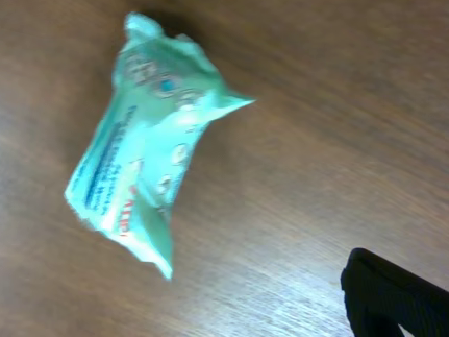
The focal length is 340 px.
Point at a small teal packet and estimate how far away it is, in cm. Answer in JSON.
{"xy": [172, 93], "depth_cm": 15.0}
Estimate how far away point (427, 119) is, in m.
0.202
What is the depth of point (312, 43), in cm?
19.1
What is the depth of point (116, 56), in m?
0.194
